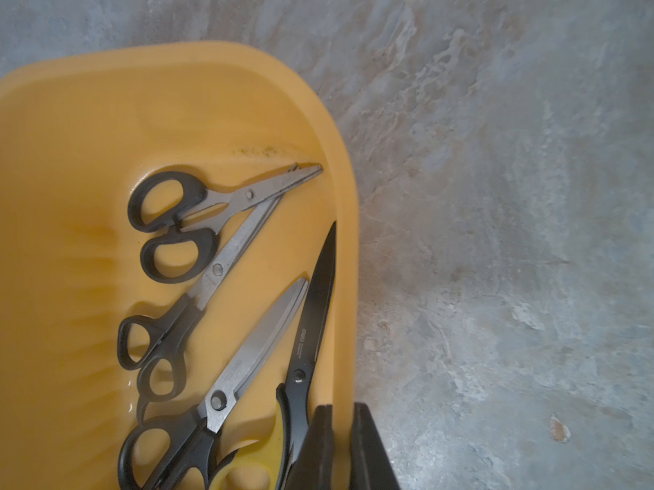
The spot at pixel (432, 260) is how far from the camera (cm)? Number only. 13.4
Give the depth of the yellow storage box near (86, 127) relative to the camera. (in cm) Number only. 13.2
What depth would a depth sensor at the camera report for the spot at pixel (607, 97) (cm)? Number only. 11.3
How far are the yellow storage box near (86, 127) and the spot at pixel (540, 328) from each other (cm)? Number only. 22.4
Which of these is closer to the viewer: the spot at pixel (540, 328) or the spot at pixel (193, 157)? spot at pixel (540, 328)
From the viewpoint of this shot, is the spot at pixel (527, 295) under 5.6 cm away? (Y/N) N
